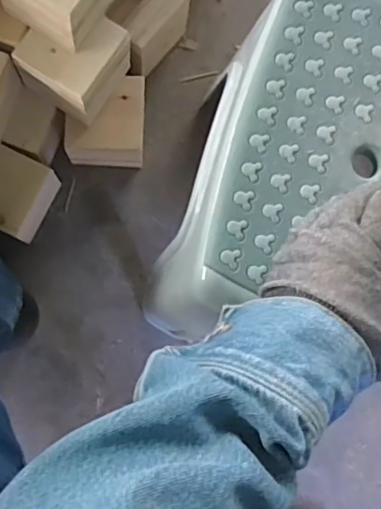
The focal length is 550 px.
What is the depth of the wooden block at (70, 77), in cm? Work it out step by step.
Opposite edges: (29, 30), (114, 90)
Actual span ≈ 12.1 cm
Apparent span = √((114 - 29)² + (90 - 30)²) = 104 px
Depth = focal length · actual span / apparent span = 550 · 12.1 / 104 = 64.0 cm
